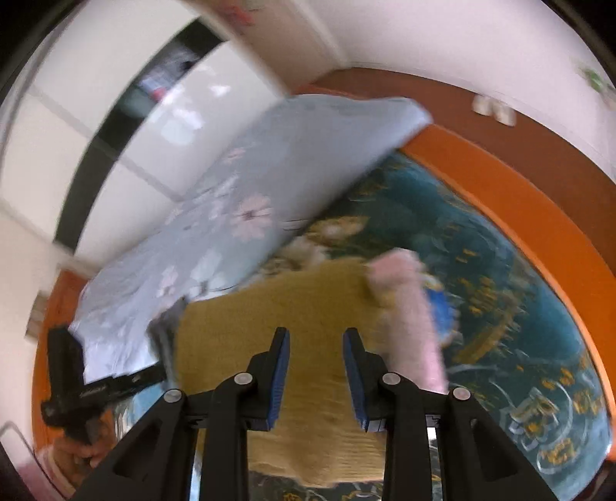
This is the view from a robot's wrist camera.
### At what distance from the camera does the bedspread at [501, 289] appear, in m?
About 0.256 m

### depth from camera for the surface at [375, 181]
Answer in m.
About 0.481 m

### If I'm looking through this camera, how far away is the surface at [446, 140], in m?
About 0.410 m

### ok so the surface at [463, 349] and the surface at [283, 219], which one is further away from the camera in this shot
The surface at [283, 219]

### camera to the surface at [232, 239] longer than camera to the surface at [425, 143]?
Yes

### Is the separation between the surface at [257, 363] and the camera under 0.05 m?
No

